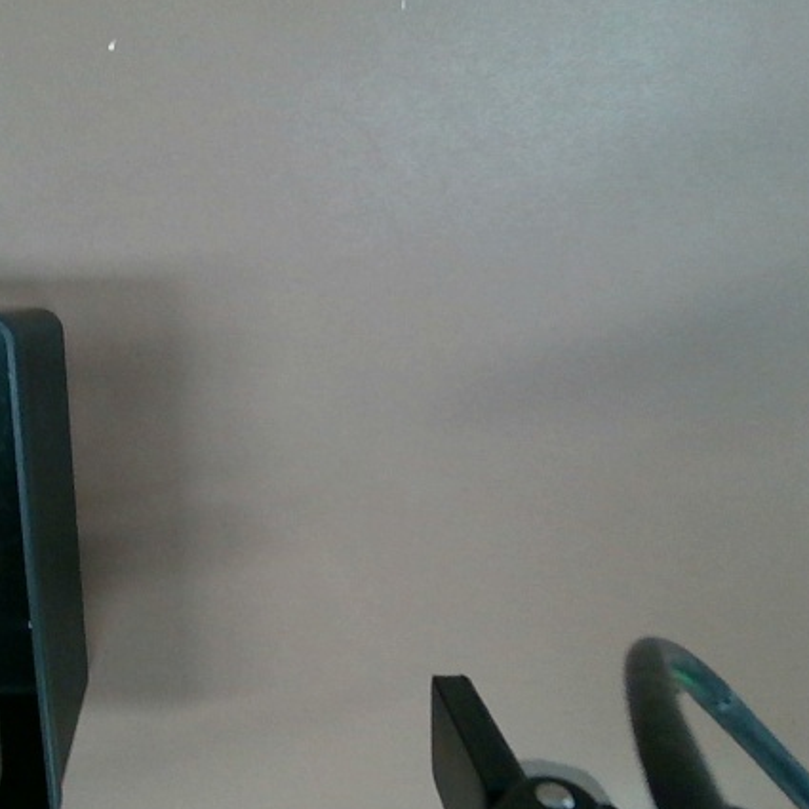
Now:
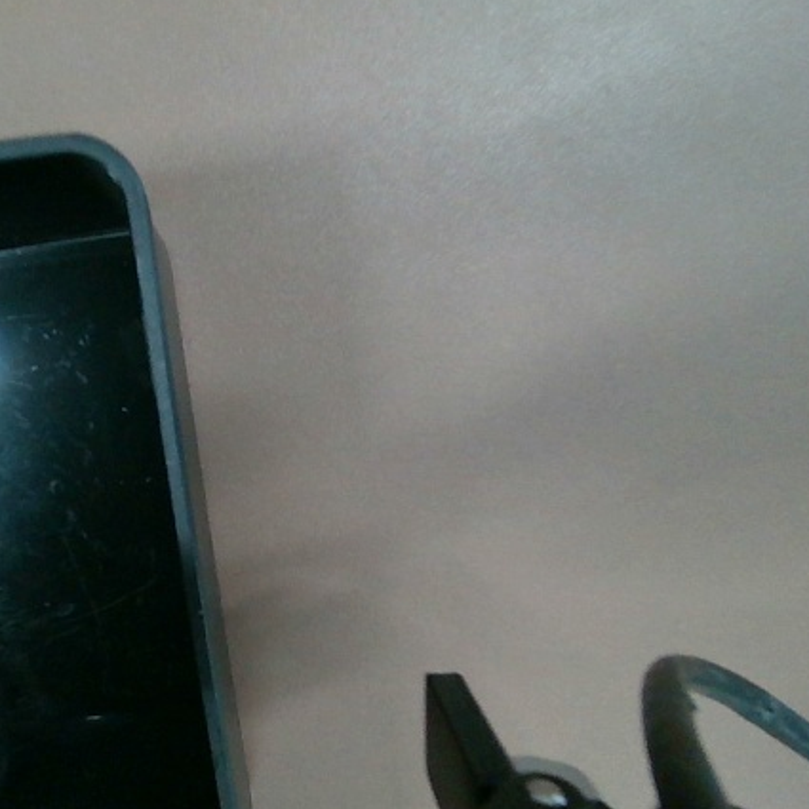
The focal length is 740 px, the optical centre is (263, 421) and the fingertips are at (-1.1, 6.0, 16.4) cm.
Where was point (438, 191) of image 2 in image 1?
[261, 303]
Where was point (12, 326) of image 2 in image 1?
out of view
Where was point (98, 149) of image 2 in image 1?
out of view
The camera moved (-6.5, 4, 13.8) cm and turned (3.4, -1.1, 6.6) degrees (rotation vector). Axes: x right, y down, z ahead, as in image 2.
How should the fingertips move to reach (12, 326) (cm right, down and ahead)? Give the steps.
In image 1: out of view, so can't triangulate
Depth by eye: about 23.4 cm
Right of the camera = (x - centre x) * depth / focal length = (12 - 263) * 23.4 / 740 = -7.9 cm
Down from the camera = (y - centre y) * depth / focal length = (326 - 421) * 23.4 / 740 = -3.0 cm
From the fingertips = (right, down, depth) - fingertips = (-7.9, -3.0, 23.4) - (-1.1, 6.0, 16.4) = (-6.8, -9.0, 7.0) cm
Between the fingers? no
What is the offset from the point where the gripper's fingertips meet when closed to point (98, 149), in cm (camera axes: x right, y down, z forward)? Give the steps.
In image 1: out of view, so can't triangulate
Depth by eye: about 15.6 cm
Right of the camera = (x - centre x) * depth / focal length = (98 - 263) * 15.6 / 740 = -3.5 cm
Down from the camera = (y - centre y) * depth / focal length = (149 - 421) * 15.6 / 740 = -5.7 cm
From the fingertips = (right, down, depth) - fingertips = (-3.5, -5.7, 15.6) - (-1.1, 6.0, 16.4) = (-2.4, -11.7, -0.8) cm
Between the fingers? no
